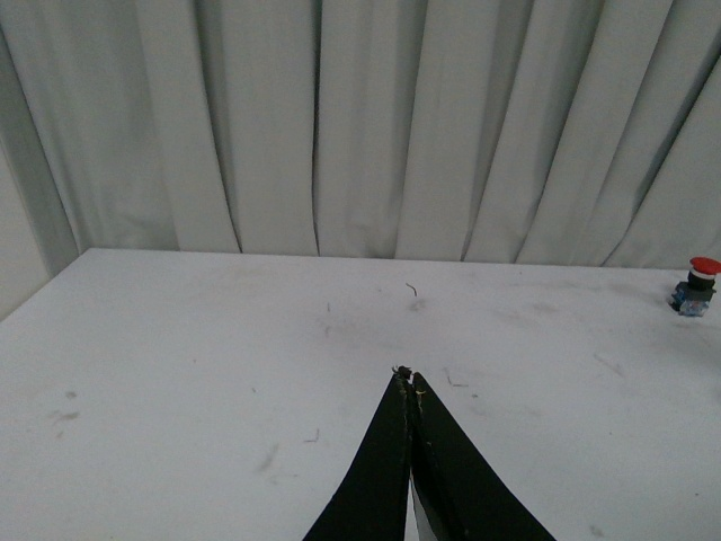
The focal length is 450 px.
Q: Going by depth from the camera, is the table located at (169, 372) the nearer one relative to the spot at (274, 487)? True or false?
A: False
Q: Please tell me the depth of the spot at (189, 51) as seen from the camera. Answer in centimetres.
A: 51.7
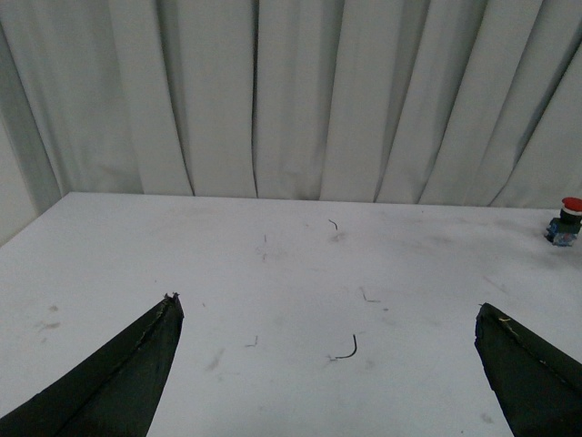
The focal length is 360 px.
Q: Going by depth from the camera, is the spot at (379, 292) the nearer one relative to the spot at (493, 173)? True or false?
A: True
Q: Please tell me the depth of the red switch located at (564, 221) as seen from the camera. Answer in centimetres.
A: 58.6
